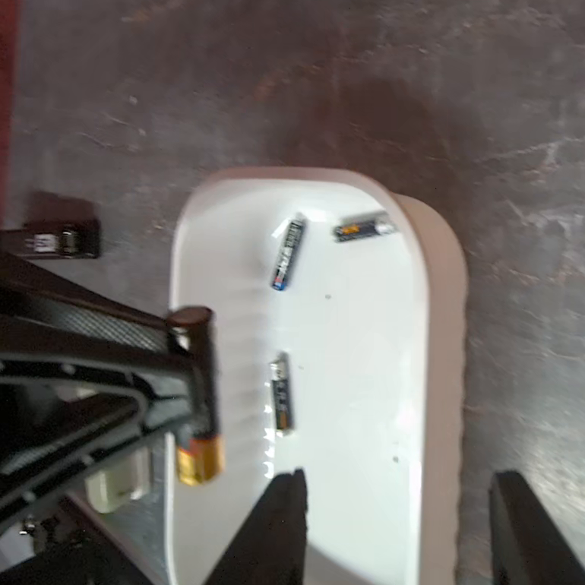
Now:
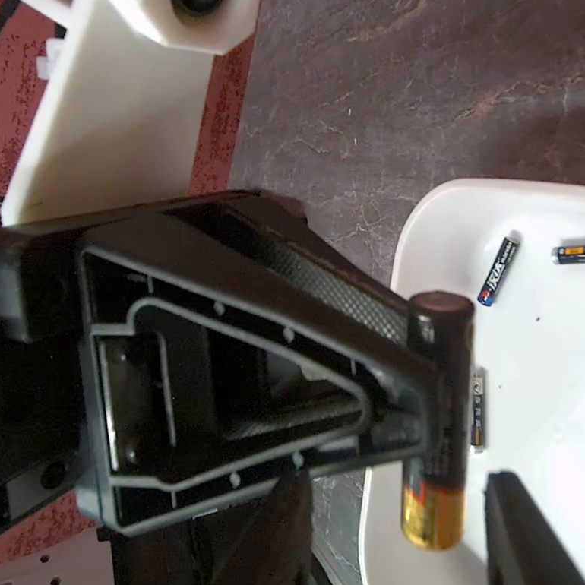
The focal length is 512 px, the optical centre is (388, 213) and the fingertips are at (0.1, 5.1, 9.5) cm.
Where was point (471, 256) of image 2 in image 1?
[260, 243]
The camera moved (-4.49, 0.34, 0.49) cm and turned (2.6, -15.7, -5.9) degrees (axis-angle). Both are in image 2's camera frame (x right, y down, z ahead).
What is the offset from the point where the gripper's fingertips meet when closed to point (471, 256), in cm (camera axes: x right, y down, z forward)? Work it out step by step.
Same point in image 1: (260, 243)
Lens distortion: small
Corrected for the turn = (260, 243) rotated by (-2.6, 15.7, 5.9) degrees = (399, 259)
Disparity in x = 399 − 471 = -72 px
Pixels from centre = 399 − 388 = 11 px
Depth = (focal length × move right − pixels from centre × move ahead) ÷ disparity = (512 × (-4.49) − 11 × 0.49) ÷ (-72) = (-2298.88 − 5.39) ÷ (-72) = -2304.27 ÷ (-72) = 32.0 cm
Right of the camera ≈ 5.2 cm
Down from the camera ≈ 2.5 cm
Offset = (right, down, depth) − fingertips = (5.2, 2.5, 32.0) − (0.1, 5.1, 9.5) = (5.1, -2.6, 22.5) cm
Between the fingers? no
